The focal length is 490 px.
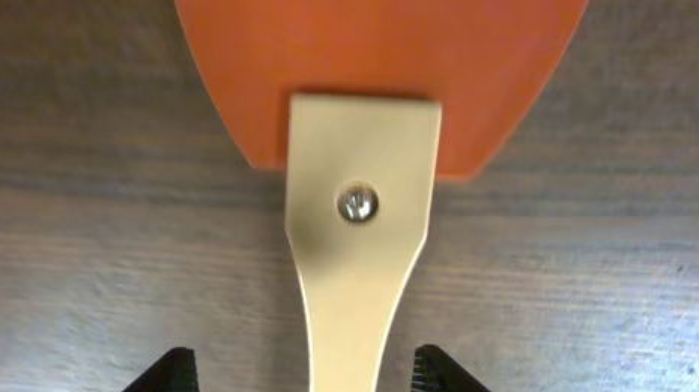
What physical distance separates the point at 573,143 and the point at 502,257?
0.035 m

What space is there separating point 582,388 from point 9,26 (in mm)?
191

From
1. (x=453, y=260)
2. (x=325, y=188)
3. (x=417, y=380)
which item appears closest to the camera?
(x=417, y=380)

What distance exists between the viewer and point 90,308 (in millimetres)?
141

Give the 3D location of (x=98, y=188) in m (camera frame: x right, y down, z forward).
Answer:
(-0.072, -0.002, 0.134)

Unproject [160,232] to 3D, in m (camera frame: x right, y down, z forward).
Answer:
(-0.055, 0.010, 0.137)

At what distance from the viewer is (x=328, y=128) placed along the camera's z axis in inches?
4.51

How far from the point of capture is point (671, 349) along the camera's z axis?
0.473 feet

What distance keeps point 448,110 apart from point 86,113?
97 mm

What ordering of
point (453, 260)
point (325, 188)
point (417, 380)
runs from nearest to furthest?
point (417, 380) → point (325, 188) → point (453, 260)

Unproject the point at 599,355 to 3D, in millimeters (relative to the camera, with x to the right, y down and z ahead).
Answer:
(71, 46, 145)

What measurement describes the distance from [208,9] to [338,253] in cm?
6.6

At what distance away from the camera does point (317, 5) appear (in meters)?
0.111

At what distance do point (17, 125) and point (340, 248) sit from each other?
0.322 ft

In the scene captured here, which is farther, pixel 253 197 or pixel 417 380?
pixel 253 197

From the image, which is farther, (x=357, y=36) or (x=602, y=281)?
(x=602, y=281)

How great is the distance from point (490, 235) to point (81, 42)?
4.85 inches

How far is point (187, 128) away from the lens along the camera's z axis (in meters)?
0.131

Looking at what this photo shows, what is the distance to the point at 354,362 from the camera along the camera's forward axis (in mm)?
129

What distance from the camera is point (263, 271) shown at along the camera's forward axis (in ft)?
0.457

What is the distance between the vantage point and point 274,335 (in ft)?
0.470

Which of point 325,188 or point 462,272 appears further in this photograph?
point 462,272

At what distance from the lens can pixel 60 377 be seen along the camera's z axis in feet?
0.478
